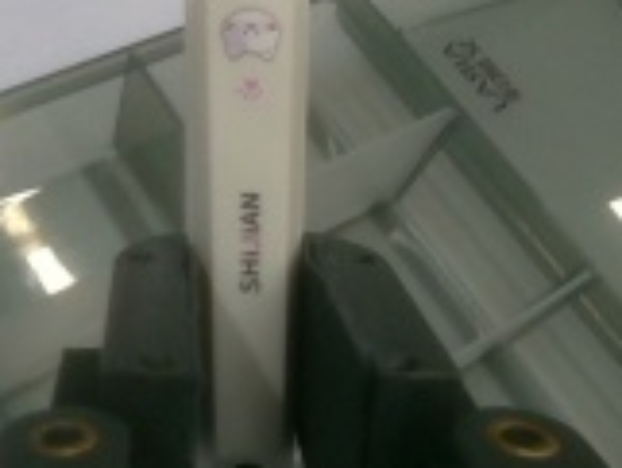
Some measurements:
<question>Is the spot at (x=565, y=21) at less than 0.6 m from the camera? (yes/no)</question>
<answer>Yes</answer>
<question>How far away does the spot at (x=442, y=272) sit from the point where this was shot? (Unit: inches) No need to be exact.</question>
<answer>Approx. 9 in</answer>
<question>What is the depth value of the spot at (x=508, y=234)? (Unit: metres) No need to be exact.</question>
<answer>Approx. 0.22 m</answer>
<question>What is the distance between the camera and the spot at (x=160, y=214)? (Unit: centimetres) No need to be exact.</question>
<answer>Approx. 21 cm</answer>
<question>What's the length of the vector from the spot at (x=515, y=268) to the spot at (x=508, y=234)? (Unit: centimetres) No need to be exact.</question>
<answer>Approx. 1 cm</answer>
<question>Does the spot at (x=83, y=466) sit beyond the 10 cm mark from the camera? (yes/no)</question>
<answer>No</answer>
